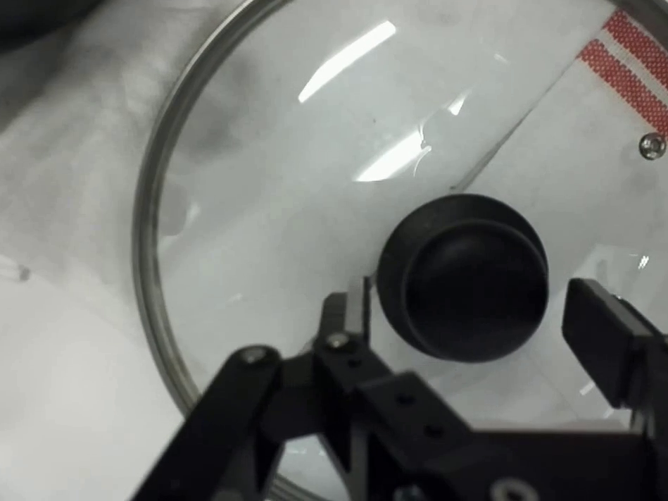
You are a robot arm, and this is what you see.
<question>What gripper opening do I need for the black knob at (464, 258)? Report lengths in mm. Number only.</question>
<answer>62</answer>
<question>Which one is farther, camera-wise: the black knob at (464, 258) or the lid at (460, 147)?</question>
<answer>lid</answer>
